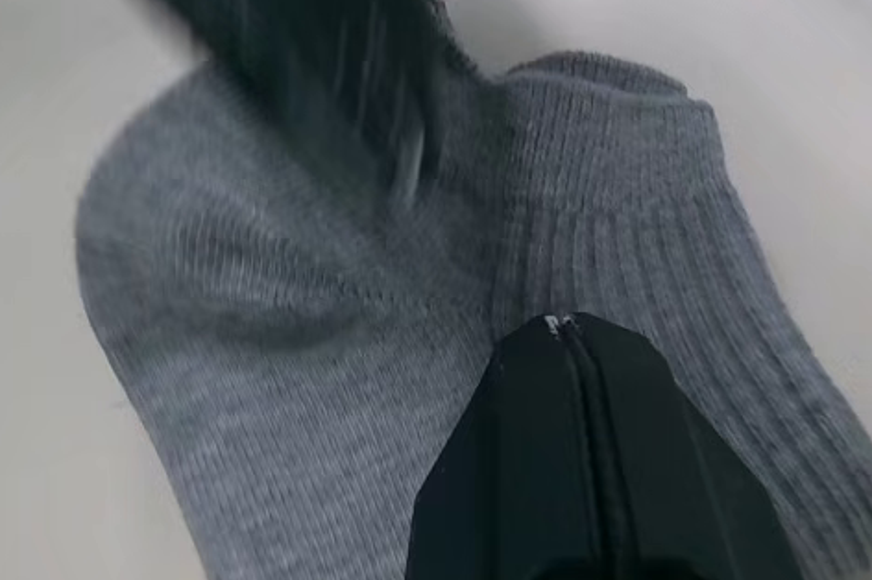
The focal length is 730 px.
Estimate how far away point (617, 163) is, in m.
0.121
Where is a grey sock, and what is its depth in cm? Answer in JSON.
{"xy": [296, 340], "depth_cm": 10.5}
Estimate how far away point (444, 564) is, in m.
0.059
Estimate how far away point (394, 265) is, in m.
0.112
